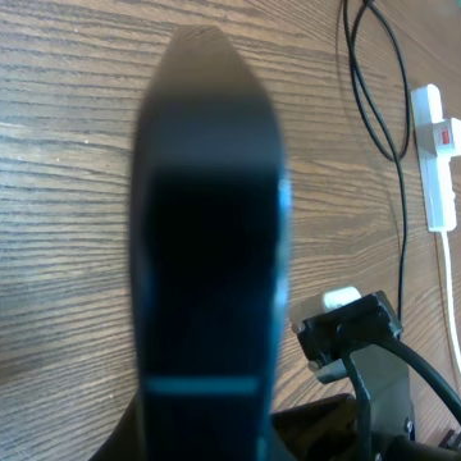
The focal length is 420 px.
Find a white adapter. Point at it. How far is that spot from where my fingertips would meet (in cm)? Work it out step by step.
Where the fingertips would meet: at (198, 379), depth ≈ 9.5 cm
White adapter: at (442, 133), depth ≈ 55.5 cm
Ahead = object depth - fingertip depth = 55.5 - 9.5 = 46.0 cm
Right of the fingertips ≈ 32.3 cm
Down from the fingertips ≈ -16.6 cm
Straight-line distance = sqrt(ahead^2 + right^2 + down^2) = sqrt(46.0^2 + 32.3^2 + (-16.6)^2) = 58.6 cm
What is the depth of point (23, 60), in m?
0.195
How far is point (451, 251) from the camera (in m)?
0.652
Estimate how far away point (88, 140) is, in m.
0.216
